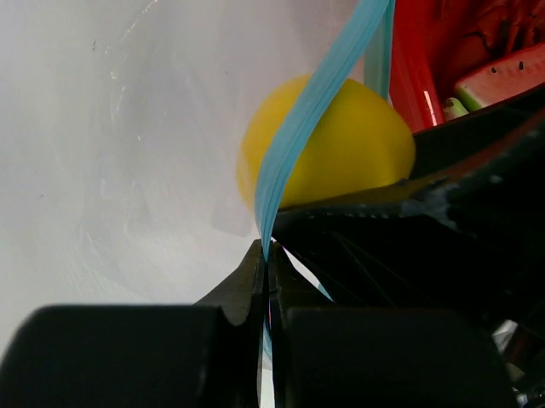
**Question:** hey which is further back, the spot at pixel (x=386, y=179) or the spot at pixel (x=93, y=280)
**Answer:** the spot at pixel (x=93, y=280)

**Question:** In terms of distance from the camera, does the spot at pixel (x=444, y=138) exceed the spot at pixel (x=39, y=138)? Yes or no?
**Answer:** no

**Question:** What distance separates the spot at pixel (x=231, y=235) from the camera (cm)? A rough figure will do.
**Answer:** 30 cm

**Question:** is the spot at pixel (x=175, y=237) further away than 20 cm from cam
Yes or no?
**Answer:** yes

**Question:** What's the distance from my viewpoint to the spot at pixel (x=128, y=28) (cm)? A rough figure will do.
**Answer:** 26 cm

